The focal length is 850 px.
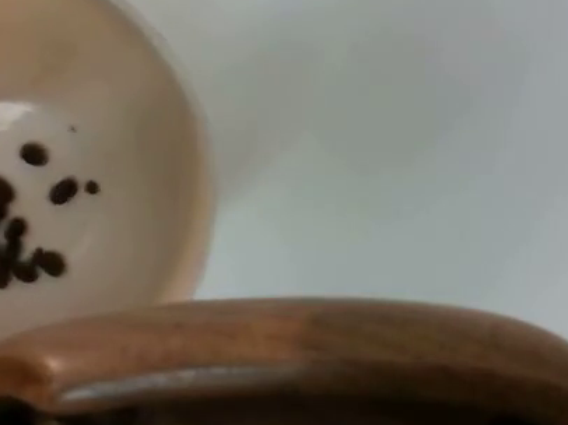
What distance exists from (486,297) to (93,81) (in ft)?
0.63

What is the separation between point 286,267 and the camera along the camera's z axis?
1.225ft

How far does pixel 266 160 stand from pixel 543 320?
0.14m

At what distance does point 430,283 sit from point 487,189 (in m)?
0.05

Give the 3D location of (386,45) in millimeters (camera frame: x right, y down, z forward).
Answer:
(45, -73, 380)

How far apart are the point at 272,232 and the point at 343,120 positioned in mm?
59

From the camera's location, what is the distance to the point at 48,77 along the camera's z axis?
348 mm

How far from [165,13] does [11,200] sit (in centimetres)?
10.4

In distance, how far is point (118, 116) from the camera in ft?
1.16

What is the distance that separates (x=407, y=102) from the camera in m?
0.38

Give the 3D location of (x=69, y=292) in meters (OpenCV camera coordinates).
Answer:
(-0.090, 0.034, 0.356)

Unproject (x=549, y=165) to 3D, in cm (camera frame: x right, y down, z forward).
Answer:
(11.7, -2.1, 38.5)

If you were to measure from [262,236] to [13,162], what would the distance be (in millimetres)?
110

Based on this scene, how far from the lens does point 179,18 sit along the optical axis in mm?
372

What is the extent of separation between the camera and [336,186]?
37.7 centimetres

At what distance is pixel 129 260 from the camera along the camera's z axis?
1.169 feet

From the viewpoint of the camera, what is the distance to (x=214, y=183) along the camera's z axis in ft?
1.20

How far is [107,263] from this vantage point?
35.7 centimetres
